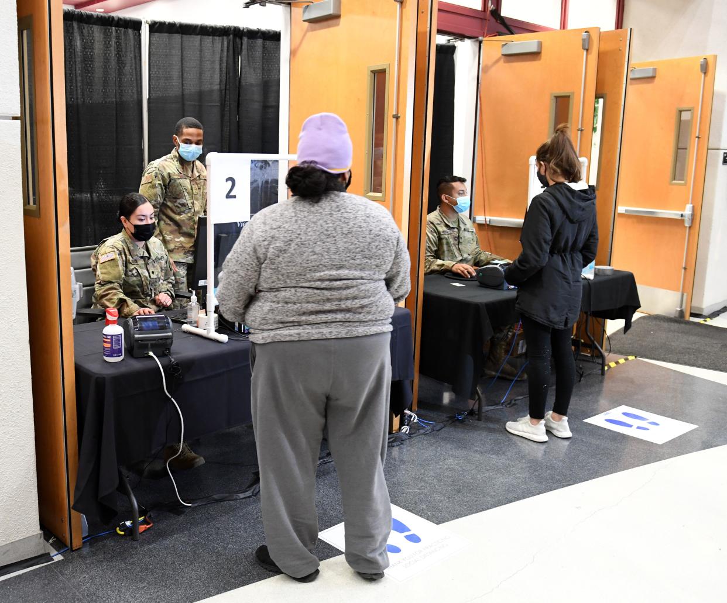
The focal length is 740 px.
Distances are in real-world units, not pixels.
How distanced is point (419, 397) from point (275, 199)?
1661 mm

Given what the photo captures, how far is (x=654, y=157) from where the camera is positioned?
613 cm

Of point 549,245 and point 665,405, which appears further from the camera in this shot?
point 665,405

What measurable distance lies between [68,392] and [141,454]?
297 mm

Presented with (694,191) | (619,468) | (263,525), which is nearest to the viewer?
(263,525)

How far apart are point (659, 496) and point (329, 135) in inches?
77.2

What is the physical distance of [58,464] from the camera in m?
2.33

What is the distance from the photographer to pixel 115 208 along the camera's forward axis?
4.69 meters

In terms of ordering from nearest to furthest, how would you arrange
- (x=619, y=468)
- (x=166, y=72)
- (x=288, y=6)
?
(x=619, y=468) < (x=288, y=6) < (x=166, y=72)

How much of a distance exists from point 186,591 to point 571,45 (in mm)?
3652

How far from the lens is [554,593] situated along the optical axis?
2.20m

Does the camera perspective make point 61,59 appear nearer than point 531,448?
Yes

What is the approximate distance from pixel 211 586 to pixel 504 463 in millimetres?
1460

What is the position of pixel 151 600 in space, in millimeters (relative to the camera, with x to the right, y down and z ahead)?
(-598, 846, 2102)

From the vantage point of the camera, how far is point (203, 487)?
112 inches

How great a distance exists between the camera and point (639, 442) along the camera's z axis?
3457 mm

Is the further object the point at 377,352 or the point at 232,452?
the point at 232,452

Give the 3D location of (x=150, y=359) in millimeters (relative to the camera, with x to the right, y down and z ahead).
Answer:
(-684, 186, 2389)

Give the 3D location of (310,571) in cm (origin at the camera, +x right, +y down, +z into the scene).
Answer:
(-16, 79, 218)

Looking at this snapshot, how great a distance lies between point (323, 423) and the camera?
2074 millimetres

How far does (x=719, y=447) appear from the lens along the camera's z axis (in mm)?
3436

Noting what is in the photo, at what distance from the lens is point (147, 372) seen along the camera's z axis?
2.33 metres

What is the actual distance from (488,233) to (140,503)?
304cm
